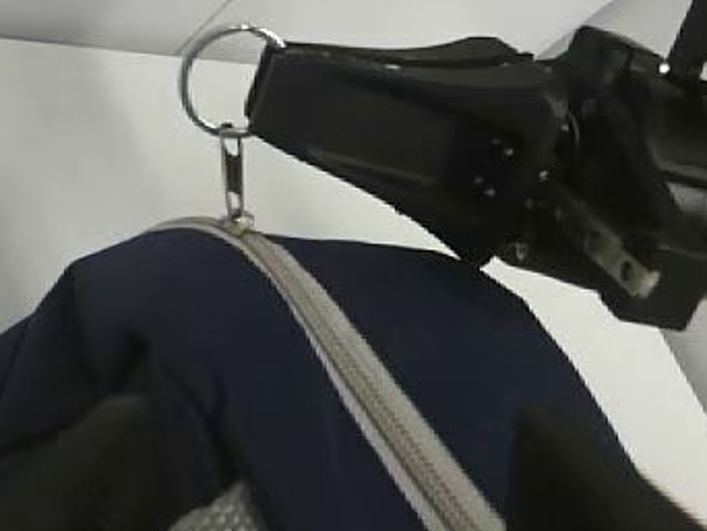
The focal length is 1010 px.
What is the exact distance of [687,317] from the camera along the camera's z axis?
212 mm

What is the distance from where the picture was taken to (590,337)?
0.701 metres

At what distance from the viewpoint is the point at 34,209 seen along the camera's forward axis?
44.2 cm

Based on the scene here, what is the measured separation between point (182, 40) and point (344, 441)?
0.425 metres

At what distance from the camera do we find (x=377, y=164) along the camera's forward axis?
0.771ft

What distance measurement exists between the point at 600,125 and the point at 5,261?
27.2 cm

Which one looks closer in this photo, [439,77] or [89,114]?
[439,77]

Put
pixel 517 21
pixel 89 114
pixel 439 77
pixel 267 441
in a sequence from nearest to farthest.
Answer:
pixel 267 441 → pixel 439 77 → pixel 89 114 → pixel 517 21

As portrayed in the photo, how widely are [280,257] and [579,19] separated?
2.051 ft

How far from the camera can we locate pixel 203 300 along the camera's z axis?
0.190m

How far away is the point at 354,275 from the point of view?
214 mm

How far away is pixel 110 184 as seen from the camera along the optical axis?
48.4 centimetres

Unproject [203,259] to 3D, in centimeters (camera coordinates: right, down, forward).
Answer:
(-3.0, -0.1, 20.3)

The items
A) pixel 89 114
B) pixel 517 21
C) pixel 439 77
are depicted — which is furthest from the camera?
pixel 517 21

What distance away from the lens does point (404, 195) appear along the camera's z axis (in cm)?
23.9

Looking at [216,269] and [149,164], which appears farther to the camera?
[149,164]

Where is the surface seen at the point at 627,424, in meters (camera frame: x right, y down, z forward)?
(0.176, 0.102, 0.668)

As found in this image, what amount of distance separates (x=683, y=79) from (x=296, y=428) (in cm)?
14.2

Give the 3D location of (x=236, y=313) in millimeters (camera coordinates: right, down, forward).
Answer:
(-22, 9, 188)

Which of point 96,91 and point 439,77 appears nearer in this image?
point 439,77

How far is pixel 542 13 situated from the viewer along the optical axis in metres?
0.735

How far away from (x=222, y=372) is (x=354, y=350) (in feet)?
0.086

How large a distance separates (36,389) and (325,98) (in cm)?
8.8
